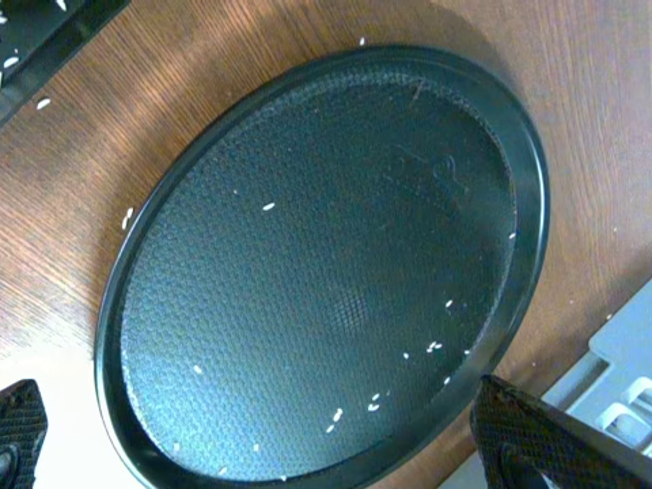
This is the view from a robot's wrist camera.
How big is the sideways gap from the hand to the flat black tray at pixel column 4, row 110, and which way? Tell me briefly. -> From here, 10.4 centimeters left.
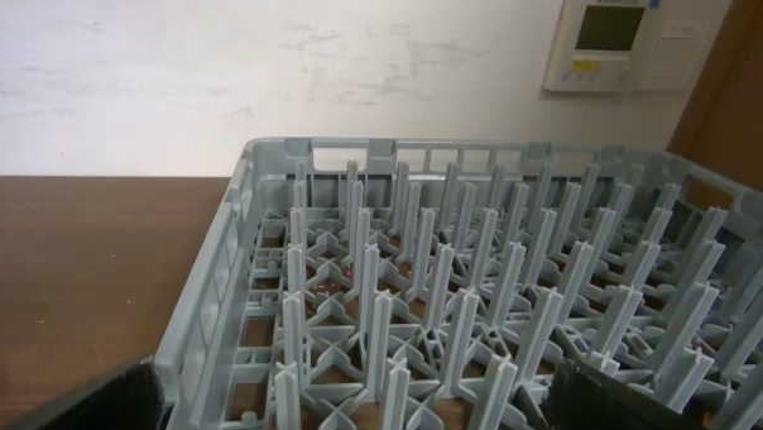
How big is the sideways gap from the hand to the rack at pixel column 460, row 318, and which way? Tell me briefly. -> From here, 6.6 centimeters right.
